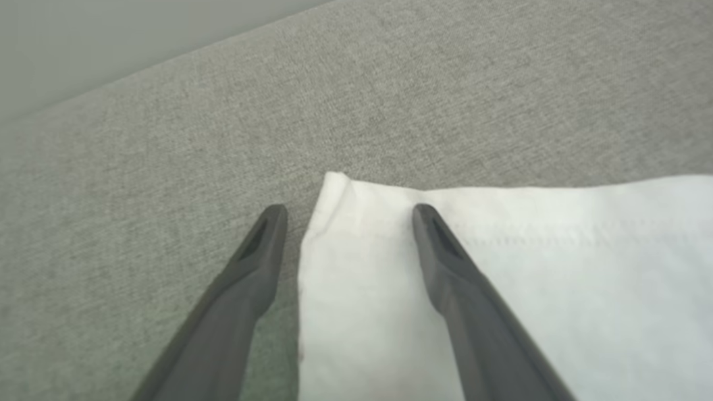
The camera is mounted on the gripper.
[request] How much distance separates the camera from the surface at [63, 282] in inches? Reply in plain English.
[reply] In this image, the depth of the surface at [63, 282] is roughly 3.8 inches.
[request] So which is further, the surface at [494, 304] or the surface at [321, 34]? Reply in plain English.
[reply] Comparing the surface at [321, 34] and the surface at [494, 304], the more distant object is the surface at [321, 34].
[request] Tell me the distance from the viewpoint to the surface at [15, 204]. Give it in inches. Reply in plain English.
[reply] Looking through the camera, the surface at [15, 204] is about 4.4 inches away.
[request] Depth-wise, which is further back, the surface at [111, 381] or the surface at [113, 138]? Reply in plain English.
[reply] Seen from the camera, of the surface at [111, 381] and the surface at [113, 138] the further one is the surface at [113, 138].
